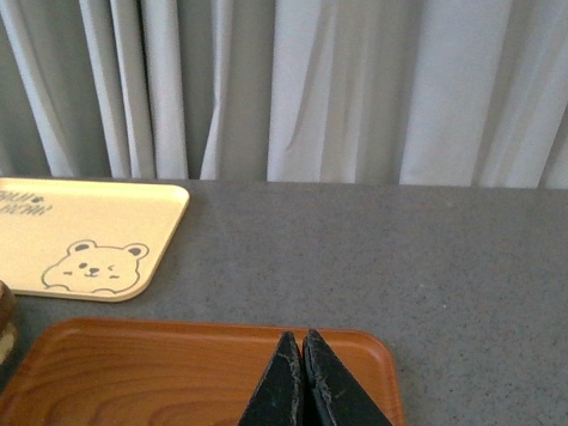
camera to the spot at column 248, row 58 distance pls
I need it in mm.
596 mm.
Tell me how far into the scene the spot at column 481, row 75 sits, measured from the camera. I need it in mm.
563 mm.
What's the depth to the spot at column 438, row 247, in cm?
55.2 cm.
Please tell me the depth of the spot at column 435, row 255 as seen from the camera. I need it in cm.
53.8 cm.
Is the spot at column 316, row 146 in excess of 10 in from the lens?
Yes.
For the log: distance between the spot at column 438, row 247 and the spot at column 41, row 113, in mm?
540 mm.
